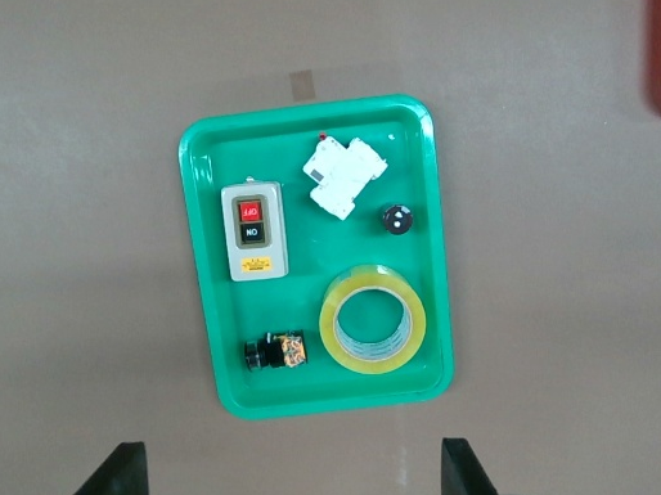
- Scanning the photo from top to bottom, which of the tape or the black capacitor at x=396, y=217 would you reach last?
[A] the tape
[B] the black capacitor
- [A]
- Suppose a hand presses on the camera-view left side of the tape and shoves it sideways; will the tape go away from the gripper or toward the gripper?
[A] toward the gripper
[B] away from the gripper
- [B]
